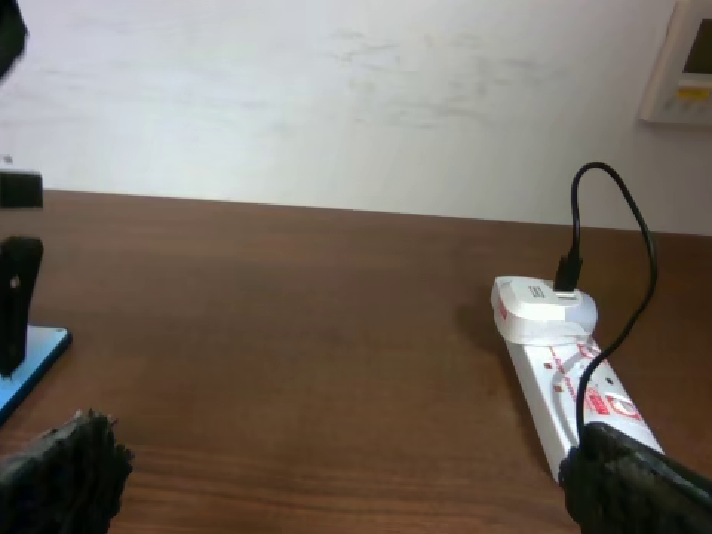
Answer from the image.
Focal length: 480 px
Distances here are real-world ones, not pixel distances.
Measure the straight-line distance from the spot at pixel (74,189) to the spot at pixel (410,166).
17.2 inches
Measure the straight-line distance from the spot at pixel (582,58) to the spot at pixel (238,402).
20.2 inches
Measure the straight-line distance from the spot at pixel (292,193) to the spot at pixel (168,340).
11.6 inches
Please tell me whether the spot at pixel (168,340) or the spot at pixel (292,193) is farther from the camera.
The spot at pixel (292,193)
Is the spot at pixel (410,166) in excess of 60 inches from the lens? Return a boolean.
False
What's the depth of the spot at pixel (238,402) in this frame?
12.8 inches
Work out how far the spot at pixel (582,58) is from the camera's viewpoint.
21.3 inches
